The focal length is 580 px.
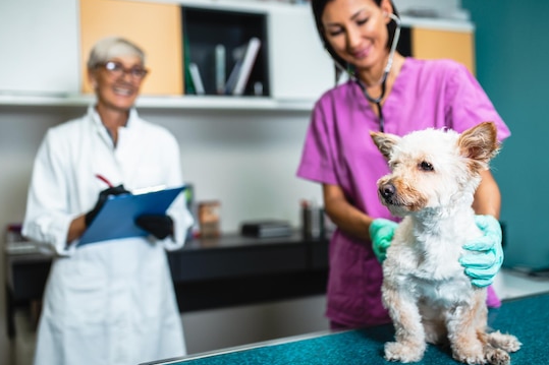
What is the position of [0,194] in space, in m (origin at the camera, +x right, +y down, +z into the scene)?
(-1.31, 0.06, 2.76)

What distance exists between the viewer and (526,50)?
9.76 feet

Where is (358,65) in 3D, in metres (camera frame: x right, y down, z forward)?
(0.20, -0.29, 1.39)

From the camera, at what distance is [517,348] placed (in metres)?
1.03

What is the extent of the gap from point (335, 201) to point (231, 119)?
1835 mm

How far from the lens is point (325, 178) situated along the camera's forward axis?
1488 millimetres

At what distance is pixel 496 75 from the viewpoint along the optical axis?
3190 millimetres

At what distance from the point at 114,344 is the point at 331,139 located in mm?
1020

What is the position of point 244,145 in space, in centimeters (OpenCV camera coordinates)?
(-17, -21, 323)

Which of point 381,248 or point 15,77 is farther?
point 15,77

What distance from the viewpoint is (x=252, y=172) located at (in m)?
3.25

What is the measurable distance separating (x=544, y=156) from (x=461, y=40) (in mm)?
856

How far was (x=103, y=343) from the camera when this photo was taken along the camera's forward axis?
1907mm

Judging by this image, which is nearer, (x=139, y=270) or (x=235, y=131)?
(x=139, y=270)

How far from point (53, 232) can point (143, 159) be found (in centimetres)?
41

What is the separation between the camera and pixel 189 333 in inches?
116

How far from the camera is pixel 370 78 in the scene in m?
1.43

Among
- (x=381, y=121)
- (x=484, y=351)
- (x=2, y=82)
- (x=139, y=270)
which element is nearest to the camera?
(x=484, y=351)

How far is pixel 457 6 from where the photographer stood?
3645 millimetres

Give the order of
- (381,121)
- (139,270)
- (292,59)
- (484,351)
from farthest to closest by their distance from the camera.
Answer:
(292,59) > (139,270) > (381,121) > (484,351)

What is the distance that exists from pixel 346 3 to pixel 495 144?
2.02 feet

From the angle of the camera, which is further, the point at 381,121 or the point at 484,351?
the point at 381,121

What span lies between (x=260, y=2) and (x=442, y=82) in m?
1.76
